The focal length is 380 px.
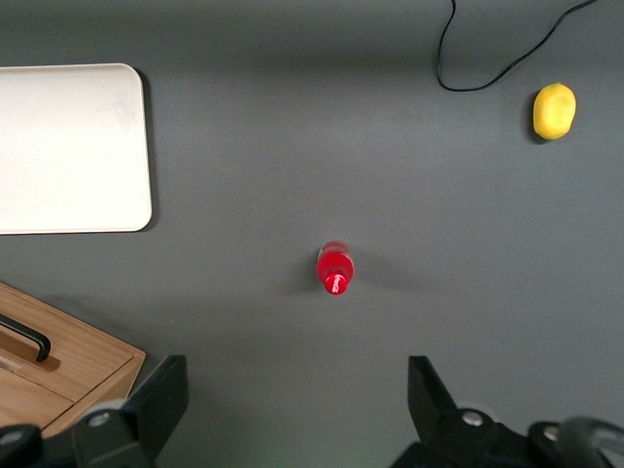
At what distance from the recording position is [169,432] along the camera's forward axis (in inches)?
4.90

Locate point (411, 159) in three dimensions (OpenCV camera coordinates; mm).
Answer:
(154, -122, 610)

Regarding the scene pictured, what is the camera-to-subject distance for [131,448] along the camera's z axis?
9.1 centimetres

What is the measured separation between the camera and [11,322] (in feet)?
1.72

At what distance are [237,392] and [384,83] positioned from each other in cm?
58.2

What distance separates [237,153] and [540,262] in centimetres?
53.7

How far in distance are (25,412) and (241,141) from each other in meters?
0.46

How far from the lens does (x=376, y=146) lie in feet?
2.00

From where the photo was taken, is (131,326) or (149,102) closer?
(149,102)

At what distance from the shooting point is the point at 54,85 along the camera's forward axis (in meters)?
0.60

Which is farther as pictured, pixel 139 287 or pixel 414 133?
pixel 139 287

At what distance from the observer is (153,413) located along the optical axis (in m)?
0.12

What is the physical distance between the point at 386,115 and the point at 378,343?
38.3cm

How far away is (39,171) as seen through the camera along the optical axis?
0.62 metres

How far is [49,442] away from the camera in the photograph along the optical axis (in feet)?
0.32

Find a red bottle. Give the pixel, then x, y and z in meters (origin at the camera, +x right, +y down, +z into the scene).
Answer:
(335,270), at (0.023, 0.045, 0.462)

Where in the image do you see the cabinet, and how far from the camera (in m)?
(68,363), 0.545 m

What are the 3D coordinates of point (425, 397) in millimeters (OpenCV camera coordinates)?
(32, 48, 110)
